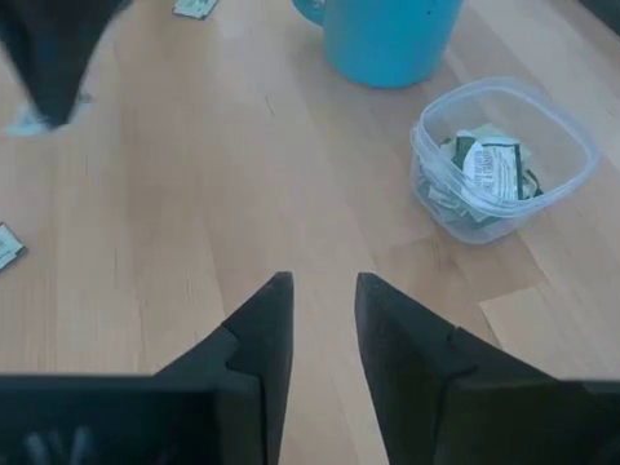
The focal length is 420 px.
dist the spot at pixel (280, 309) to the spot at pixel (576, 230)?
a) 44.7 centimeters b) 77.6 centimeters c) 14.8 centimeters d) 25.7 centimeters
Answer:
d
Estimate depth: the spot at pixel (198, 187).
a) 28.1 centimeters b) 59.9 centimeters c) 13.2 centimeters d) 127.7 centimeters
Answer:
a
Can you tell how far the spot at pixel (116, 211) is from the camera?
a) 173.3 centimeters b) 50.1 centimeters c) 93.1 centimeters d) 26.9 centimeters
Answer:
d
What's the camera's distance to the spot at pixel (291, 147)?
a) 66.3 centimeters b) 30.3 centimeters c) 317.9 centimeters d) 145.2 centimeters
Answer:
b
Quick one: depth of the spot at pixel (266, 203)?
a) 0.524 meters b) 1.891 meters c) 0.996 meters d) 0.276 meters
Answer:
d
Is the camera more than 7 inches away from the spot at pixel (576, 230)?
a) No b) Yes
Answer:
b
